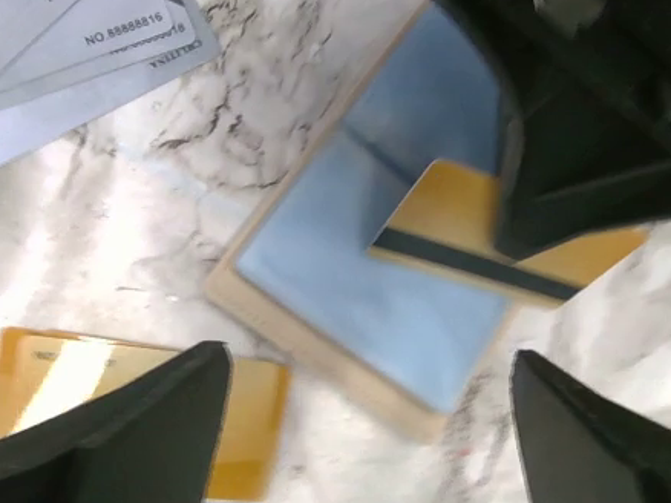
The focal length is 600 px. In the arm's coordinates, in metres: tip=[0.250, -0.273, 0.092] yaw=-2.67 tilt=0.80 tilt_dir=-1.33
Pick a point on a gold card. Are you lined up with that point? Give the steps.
Gold card: pixel (65, 371)
Spot straight below the gripper: (327, 322)
Error right in the picture ~ -0.090 m
Error up in the picture ~ -0.012 m
Picture right, in the arm's axes = (cos(yaw), sin(yaw)) = (cos(-2.67), sin(-2.67)) = (-0.891, -0.454)
Picture up, in the arm's axes = (-sin(yaw), cos(yaw)) = (0.454, -0.891)
Move = error right * picture right + error up * picture up = -0.090 * (-0.891, -0.454) + (-0.012) * (0.454, -0.891) = (0.075, 0.052) m
Target = tip + move = (0.250, -0.273) + (0.075, 0.052) = (0.325, -0.221) m
Distance to move = sqrt(0.075**2 + 0.052**2) = 0.091 m
Lined up (within 0.02 m)? 0.091 >= 0.02, so no
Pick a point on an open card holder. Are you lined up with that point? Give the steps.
Open card holder: pixel (356, 246)
Spot straight below the gripper: (327, 322)
Error right in the picture ~ 0.011 m
Error up in the picture ~ 0.028 m
Picture right, in the arm's axes = (cos(yaw), sin(yaw)) = (cos(-2.67), sin(-2.67)) = (-0.891, -0.454)
Picture up, in the arm's axes = (-sin(yaw), cos(yaw)) = (0.454, -0.891)
Move = error right * picture right + error up * picture up = 0.011 * (-0.891, -0.454) + 0.028 * (0.454, -0.891) = (0.003, -0.030) m
Target = tip + move = (0.250, -0.273) + (0.003, -0.030) = (0.253, -0.303) m
Distance to move = sqrt(0.003**2 + (-0.030)**2) = 0.030 m
Lined up (within 0.02 m)? 0.030 >= 0.02, so no
